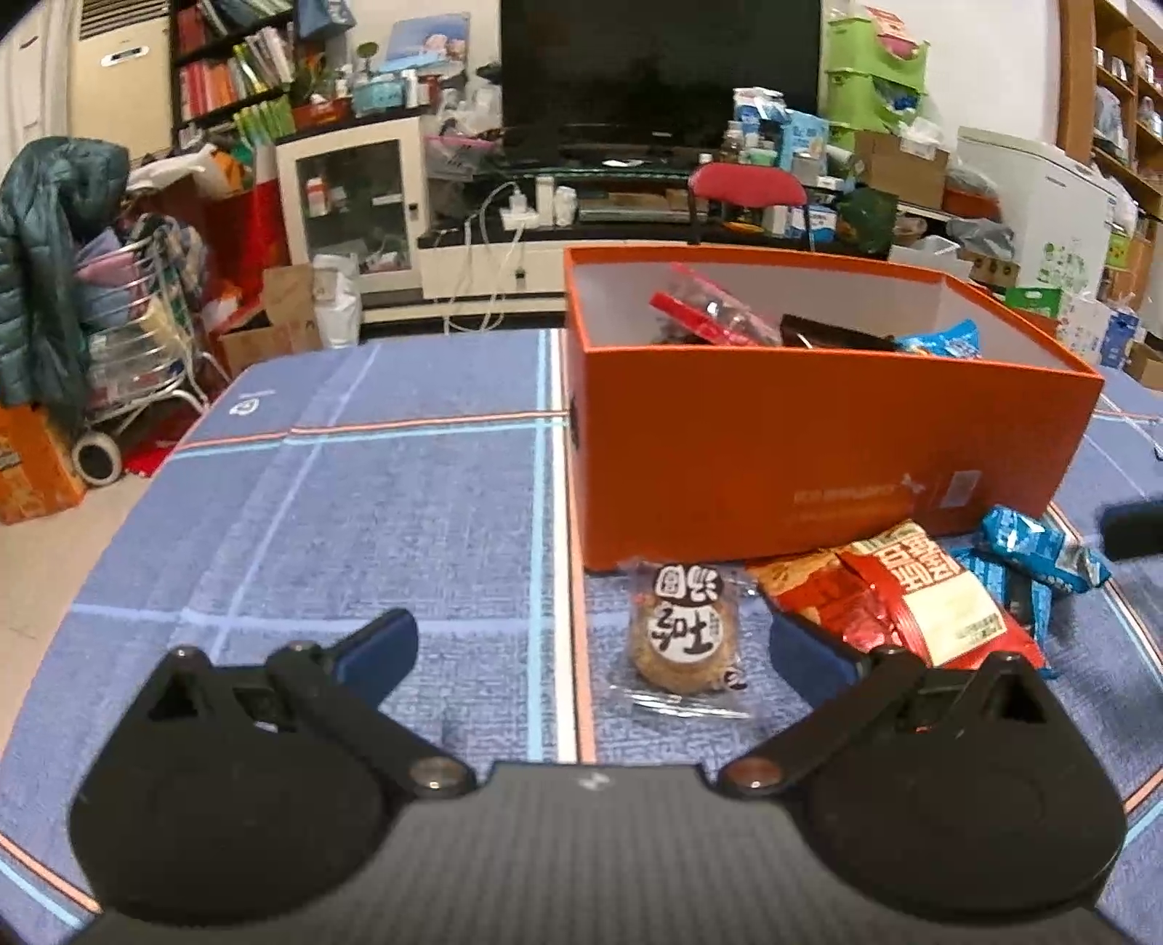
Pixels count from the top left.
Input: Would the red bag @ [908, 603] mostly fit inside a crop of the image's right half?
Output: yes
Input: Using clock directions with 12 straight ahead, is the orange box @ [799, 451] nearer 3 o'clock or 9 o'clock for someone in front of the camera facing it?
Output: 9 o'clock
